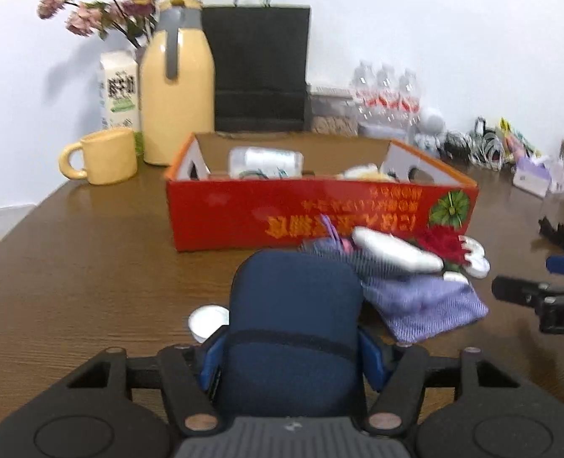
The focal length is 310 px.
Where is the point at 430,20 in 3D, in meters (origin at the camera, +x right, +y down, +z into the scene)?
(0.396, -0.587, 0.652)

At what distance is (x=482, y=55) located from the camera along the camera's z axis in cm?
69.7

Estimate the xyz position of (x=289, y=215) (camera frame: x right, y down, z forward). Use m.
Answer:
(0.007, -0.012, 0.280)

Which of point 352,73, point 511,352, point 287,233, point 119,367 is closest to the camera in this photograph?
point 119,367

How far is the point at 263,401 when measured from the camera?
99mm

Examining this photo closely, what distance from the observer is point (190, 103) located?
0.50m

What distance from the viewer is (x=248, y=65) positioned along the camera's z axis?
0.60 meters

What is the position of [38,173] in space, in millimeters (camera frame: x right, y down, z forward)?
(-739, -185, 728)

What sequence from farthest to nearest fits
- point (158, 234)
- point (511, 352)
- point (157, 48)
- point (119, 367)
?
point (157, 48), point (158, 234), point (511, 352), point (119, 367)

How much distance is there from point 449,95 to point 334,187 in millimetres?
746

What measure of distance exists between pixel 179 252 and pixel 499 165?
89.0 centimetres

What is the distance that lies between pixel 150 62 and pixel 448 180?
1.645 feet

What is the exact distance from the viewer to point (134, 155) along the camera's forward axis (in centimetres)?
48.7

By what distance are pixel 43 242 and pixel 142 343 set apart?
22.4 centimetres

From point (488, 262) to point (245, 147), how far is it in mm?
369

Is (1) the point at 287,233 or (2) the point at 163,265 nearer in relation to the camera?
(2) the point at 163,265

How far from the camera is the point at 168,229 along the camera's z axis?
323mm

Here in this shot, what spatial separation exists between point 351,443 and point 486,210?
51.5 centimetres

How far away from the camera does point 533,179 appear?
583mm

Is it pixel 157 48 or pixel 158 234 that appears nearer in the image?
pixel 158 234

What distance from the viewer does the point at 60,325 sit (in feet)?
0.62

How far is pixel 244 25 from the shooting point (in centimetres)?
56.0

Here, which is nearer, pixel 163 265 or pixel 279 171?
pixel 163 265
